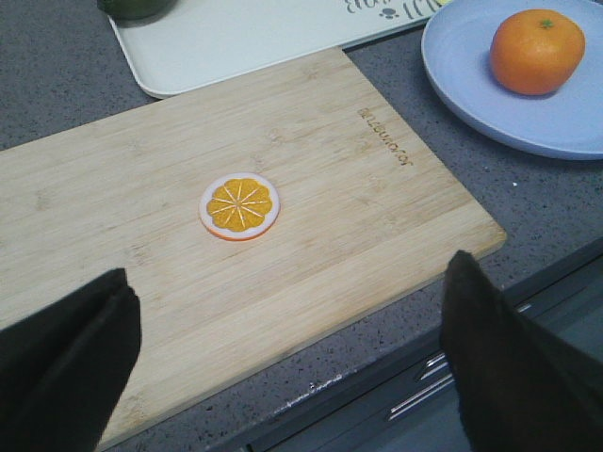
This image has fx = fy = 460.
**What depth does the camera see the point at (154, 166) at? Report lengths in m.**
0.352 meters

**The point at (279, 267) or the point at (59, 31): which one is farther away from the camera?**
The point at (59, 31)

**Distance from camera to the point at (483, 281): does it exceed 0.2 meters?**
No

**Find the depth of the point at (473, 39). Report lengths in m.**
0.454 meters

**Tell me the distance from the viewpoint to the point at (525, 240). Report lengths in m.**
0.329 meters

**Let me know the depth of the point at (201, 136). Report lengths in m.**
0.371 meters

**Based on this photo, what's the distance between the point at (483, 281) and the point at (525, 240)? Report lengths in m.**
0.264 meters

